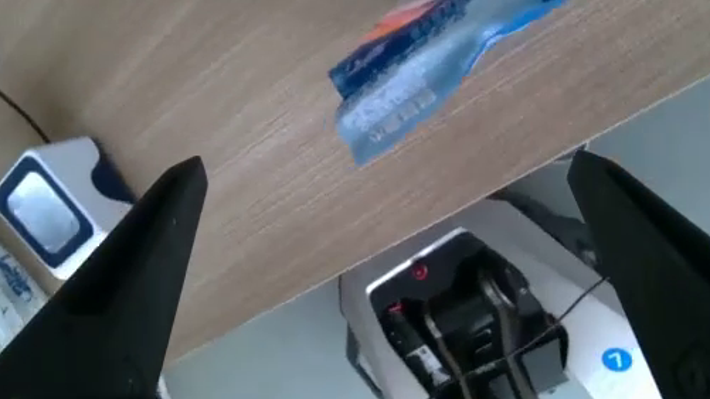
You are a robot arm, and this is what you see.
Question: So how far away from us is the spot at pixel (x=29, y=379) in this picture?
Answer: 2.6 in

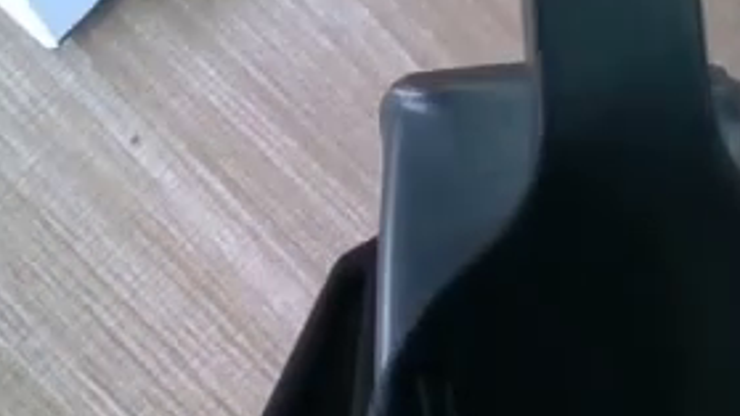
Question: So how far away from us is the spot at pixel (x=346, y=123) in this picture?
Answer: 10.9 in

